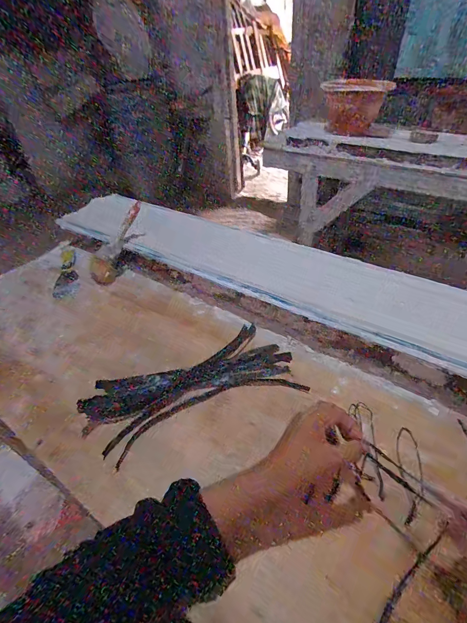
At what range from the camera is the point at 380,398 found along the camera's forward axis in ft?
1.50

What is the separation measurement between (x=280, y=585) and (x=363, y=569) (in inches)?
3.42

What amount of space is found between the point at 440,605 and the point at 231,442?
253 millimetres

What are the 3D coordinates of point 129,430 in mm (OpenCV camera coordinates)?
(-144, 163, 434)

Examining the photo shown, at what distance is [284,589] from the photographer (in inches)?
12.39

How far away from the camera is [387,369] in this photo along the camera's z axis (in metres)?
0.47

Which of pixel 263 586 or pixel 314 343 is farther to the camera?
pixel 314 343

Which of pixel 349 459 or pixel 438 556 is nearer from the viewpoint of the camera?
pixel 438 556

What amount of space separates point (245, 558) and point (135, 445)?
18.5 cm

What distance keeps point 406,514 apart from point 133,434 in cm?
34.1

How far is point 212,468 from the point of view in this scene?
38.3cm

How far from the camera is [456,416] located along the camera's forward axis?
428 millimetres

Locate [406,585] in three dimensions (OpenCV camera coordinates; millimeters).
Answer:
(169, 268, 310)

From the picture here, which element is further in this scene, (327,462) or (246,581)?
(327,462)

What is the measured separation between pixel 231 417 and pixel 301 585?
0.19m

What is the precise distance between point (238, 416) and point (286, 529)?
14.3cm

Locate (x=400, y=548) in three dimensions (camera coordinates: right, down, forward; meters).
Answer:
(0.174, 0.248, 0.330)

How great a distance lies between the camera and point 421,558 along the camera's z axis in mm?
322

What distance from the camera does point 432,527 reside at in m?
0.34

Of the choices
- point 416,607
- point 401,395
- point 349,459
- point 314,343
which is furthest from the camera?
point 314,343

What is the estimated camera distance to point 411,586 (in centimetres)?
30.8

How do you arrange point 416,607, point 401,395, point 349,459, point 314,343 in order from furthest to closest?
point 314,343 → point 401,395 → point 349,459 → point 416,607

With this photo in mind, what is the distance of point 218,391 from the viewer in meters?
0.48
